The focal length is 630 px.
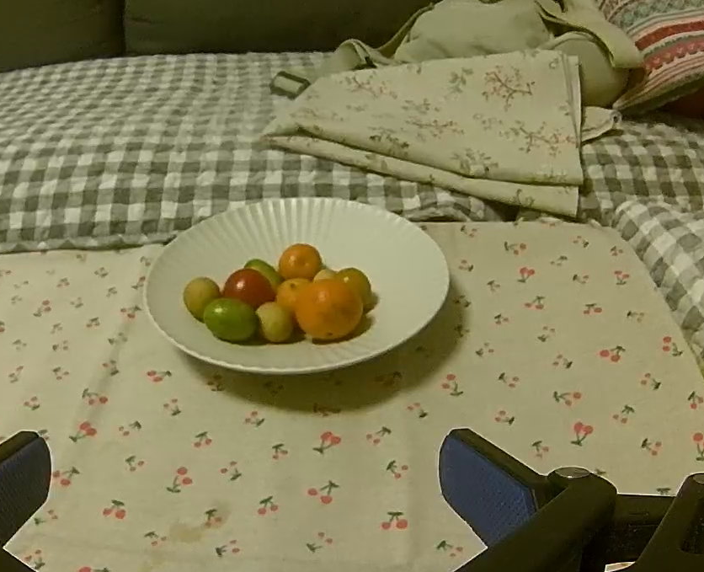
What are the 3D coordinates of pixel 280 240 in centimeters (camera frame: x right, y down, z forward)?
(-5.8, -3.7, 50.9)

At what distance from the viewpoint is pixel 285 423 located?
1.226 ft

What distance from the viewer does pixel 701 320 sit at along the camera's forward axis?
0.392 m

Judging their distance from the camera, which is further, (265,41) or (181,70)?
(265,41)

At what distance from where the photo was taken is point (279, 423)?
1.226 feet

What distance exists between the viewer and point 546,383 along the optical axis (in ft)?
1.283

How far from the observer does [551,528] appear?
7.7cm

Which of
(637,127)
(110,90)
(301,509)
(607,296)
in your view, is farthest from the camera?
(110,90)

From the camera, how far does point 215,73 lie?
850 mm

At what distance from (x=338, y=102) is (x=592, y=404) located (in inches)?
16.53

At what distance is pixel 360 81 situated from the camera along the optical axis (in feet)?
2.331

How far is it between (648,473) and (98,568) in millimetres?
305

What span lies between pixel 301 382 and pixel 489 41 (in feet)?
1.668

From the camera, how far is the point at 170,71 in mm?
858

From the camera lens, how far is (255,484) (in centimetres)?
33.5

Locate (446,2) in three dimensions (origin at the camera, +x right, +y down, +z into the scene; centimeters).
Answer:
(14.8, -40.3, 83.6)

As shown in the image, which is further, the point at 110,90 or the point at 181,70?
the point at 181,70

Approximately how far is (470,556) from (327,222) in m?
0.300

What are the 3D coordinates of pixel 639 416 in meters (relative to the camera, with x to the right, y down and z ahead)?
(0.178, 0.078, 0.352)

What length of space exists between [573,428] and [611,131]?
14.99 inches

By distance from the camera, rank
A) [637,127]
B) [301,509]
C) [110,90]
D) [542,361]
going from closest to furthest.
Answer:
[301,509], [542,361], [637,127], [110,90]

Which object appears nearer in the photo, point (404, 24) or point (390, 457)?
point (390, 457)

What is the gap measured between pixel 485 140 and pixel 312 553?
0.435 meters
